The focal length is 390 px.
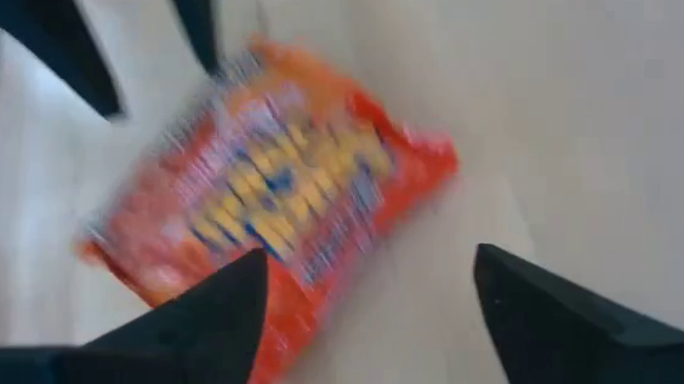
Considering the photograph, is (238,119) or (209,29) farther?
(238,119)

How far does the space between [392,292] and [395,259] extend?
0.014 m

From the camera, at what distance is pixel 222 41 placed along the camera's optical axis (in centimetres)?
24.2

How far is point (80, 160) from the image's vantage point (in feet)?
0.803

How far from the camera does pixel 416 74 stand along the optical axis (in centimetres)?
19.8

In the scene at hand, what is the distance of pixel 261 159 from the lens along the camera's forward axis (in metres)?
0.161

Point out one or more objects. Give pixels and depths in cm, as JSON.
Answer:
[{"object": "packet", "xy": [273, 212], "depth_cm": 15.6}]

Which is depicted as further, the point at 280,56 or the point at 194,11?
the point at 280,56

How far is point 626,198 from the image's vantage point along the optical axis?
0.509ft

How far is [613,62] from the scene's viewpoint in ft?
0.568

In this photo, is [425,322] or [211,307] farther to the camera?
[425,322]

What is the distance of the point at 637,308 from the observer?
5.62 inches

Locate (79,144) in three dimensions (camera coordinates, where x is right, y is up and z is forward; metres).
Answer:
(-0.171, 0.031, 0.250)

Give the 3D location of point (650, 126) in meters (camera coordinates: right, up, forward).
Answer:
(0.125, 0.027, 0.161)

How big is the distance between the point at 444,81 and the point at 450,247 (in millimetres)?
82

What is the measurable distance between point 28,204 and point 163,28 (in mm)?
145

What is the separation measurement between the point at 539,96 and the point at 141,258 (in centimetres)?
18.8

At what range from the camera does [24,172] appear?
0.256m
